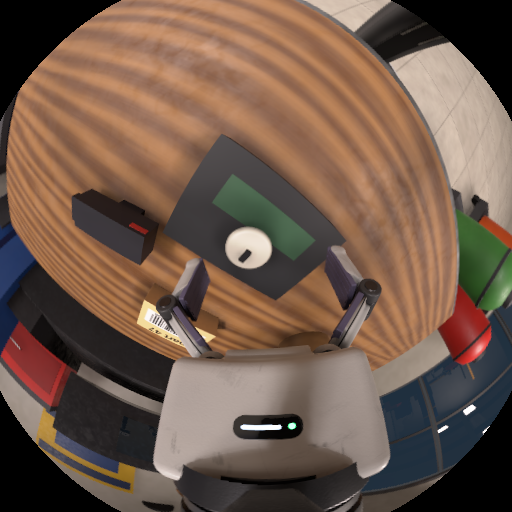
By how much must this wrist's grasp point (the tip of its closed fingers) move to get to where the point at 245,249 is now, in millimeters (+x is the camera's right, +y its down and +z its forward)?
(-18, -13, 38)

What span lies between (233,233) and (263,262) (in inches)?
1.74

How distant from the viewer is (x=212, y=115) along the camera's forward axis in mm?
158

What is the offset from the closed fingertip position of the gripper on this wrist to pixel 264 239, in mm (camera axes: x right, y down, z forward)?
(1, -22, 32)

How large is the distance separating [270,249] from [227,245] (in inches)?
1.71

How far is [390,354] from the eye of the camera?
23.46 inches

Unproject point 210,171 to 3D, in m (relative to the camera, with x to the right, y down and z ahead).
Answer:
(-0.044, -0.082, 0.151)

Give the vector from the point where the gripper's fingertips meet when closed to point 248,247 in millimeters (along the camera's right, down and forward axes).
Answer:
(-15, -15, 37)

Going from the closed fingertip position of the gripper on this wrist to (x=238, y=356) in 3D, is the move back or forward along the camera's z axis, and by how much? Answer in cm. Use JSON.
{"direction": "back", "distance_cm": 8.0}

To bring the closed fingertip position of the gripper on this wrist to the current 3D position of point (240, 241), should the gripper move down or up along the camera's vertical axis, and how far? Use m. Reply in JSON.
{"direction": "up", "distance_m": 0.021}

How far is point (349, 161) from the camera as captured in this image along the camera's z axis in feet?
0.608

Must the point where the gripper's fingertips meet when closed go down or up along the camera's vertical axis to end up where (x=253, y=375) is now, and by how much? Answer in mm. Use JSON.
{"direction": "down", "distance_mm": 31}

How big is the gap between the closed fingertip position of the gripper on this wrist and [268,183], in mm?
80

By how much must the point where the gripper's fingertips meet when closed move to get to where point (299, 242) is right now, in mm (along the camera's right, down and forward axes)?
(42, -22, 57)

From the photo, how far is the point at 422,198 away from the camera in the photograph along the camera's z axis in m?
0.198

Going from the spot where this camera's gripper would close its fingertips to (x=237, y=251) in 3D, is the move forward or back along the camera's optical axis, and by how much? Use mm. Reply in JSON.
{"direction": "forward", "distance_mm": 40}

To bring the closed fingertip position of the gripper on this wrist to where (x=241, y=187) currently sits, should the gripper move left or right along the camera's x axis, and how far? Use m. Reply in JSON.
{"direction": "left", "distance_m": 0.022}

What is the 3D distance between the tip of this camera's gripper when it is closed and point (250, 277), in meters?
0.092

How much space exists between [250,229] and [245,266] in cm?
4.3

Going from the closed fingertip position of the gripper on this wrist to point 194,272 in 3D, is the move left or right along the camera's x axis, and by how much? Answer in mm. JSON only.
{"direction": "left", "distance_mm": 51}
